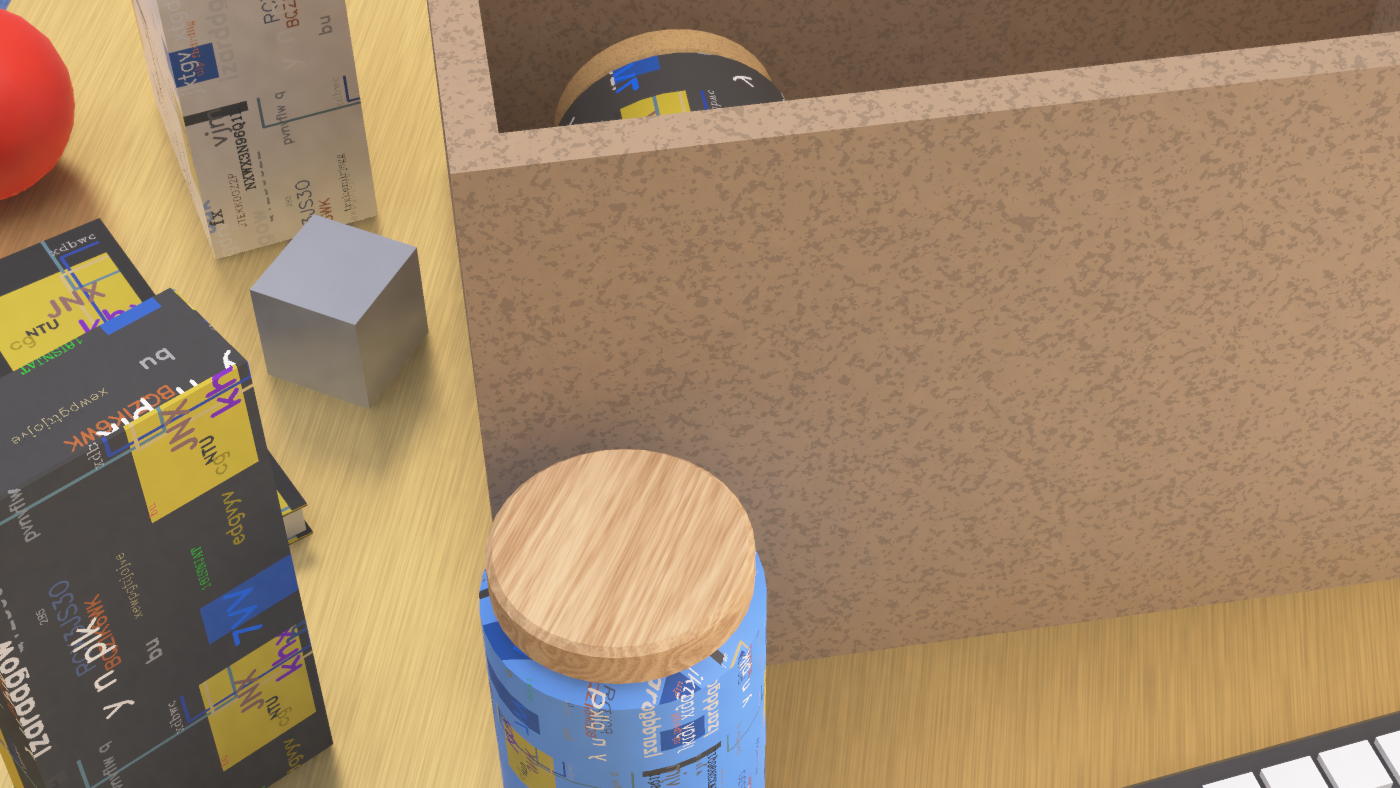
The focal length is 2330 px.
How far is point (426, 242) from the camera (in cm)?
88.2
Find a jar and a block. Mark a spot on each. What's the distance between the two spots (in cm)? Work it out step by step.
Jar: at (625, 628), depth ≈ 59.4 cm
Block: at (340, 311), depth ≈ 79.6 cm
Difference in the image plane ≈ 13.6 cm
Depth difference = 79.6 - 59.4 = 20.2 cm
Distance = √(difference in the image plane² + depth difference²) = √(13.6² + 20.2²) = 24.4 cm
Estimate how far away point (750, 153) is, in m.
0.586
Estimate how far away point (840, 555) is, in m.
0.709
